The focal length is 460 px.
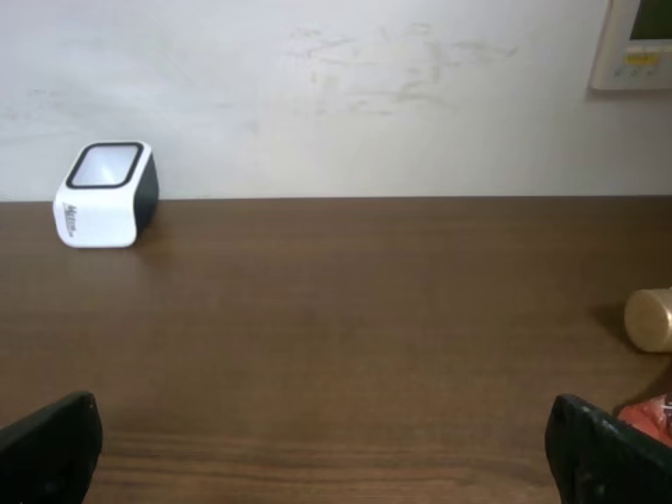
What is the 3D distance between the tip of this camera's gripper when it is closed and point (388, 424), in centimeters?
22.3

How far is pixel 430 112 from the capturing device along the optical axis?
581 mm

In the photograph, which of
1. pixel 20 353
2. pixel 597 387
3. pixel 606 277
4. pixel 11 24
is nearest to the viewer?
pixel 597 387

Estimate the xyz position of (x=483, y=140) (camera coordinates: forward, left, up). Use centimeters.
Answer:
(60.1, -19.3, 14.6)

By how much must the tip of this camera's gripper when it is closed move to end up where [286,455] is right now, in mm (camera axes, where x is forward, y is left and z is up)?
(184, 27, -91)

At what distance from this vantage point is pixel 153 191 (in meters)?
0.565

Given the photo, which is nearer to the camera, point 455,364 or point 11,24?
point 455,364

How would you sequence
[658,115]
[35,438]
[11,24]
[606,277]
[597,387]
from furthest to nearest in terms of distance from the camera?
1. [658,115]
2. [11,24]
3. [606,277]
4. [597,387]
5. [35,438]

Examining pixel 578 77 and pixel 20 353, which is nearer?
pixel 20 353

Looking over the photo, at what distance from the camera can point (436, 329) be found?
15.14 inches

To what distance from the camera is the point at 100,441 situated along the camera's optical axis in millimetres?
95

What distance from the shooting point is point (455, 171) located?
2.037 feet

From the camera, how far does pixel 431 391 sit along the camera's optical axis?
1.068 feet

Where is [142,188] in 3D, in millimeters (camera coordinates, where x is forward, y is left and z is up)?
(514, 223, 74)

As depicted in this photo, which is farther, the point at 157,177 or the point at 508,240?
the point at 157,177

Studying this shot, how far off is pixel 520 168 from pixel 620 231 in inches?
5.79

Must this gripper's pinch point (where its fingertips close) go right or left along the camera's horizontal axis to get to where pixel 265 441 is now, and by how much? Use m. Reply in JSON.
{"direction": "left", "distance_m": 0.042}

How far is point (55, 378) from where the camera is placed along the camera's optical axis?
33.3 centimetres

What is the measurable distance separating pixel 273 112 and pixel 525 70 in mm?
315

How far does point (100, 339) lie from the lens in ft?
1.218

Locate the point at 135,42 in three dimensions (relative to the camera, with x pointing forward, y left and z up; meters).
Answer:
(0.531, 0.240, 0.251)

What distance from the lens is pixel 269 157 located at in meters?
0.604

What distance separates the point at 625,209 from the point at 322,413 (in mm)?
508

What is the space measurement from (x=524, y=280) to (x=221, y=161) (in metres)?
0.401

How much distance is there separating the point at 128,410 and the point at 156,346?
66 mm

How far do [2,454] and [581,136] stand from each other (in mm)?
676

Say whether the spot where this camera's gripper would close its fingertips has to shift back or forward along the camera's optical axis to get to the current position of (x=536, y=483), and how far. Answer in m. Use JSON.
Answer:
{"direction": "forward", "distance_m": 0.170}
